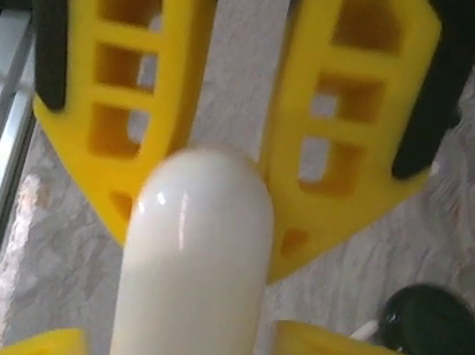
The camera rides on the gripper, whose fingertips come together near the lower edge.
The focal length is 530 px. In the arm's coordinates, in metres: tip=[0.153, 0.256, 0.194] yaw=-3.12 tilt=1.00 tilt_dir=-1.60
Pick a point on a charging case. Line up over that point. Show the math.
Charging case: at (193, 301)
Spot straight below the gripper: (179, 350)
Error right in the picture ≈ 0.000 m
Error up in the picture ≈ 0.002 m
Picture right, in the arm's axes = (cos(yaw), sin(yaw)) = (cos(-3.12), sin(-3.12)) = (-1.000, -0.022)
Picture up, in the arm's axes = (-sin(yaw), cos(yaw)) = (0.022, -1.000)
Move = error right × picture right + error up × picture up = 0.000 × (-1.000, -0.022) + 0.002 × (0.022, -1.000) = (0.000, -0.002) m
New position = tip + move = (0.153, 0.256) + (0.000, -0.002) = (0.153, 0.254) m
Length of the move = √(0.000² + (-0.002)²) = 0.002 m
Already lined up (within 0.02 m)? 0.002 < 0.02, so yes
